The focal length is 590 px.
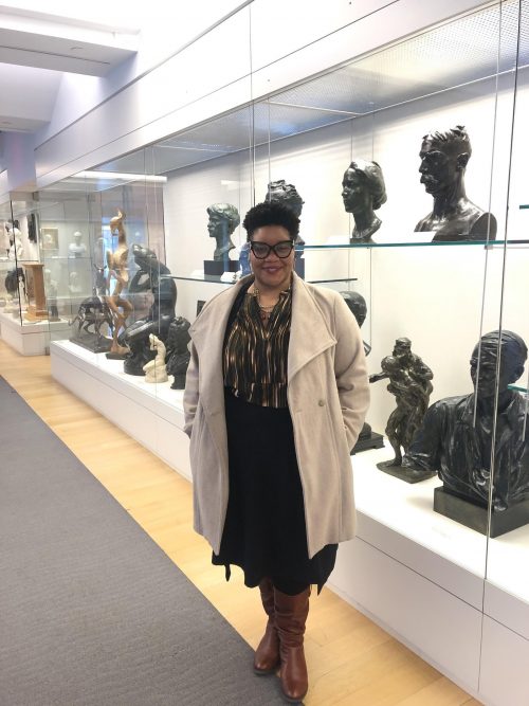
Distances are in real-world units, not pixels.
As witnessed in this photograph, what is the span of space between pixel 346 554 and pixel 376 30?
78.5 inches

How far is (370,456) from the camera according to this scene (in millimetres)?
2820

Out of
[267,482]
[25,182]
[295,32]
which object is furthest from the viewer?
[25,182]

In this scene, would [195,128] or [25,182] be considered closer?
[195,128]

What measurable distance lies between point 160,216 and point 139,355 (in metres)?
1.17

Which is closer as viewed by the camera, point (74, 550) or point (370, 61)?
point (370, 61)

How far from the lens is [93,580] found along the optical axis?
2617 mm

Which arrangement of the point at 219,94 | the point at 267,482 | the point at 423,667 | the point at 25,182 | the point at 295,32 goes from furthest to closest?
the point at 25,182 > the point at 219,94 > the point at 295,32 > the point at 423,667 > the point at 267,482

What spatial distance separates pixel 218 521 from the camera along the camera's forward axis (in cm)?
174

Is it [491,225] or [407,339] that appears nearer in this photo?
[491,225]

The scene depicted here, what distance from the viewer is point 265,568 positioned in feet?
5.90

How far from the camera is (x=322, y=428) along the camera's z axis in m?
1.63

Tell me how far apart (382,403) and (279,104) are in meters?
1.53

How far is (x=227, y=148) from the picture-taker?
11.1ft

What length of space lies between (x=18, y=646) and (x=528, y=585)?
179 centimetres

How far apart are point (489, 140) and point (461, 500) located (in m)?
1.37

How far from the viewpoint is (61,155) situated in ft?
19.4

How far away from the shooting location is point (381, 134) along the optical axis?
9.07 feet

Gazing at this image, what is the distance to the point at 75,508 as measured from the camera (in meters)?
3.35

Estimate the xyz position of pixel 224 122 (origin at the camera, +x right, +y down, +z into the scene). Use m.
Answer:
(-0.22, -1.26, 3.21)

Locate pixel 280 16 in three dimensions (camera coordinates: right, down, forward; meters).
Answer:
(0.07, -1.47, 2.57)

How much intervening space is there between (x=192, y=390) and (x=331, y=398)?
464 millimetres

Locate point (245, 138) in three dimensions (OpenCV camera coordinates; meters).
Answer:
(-0.10, -1.15, 3.14)
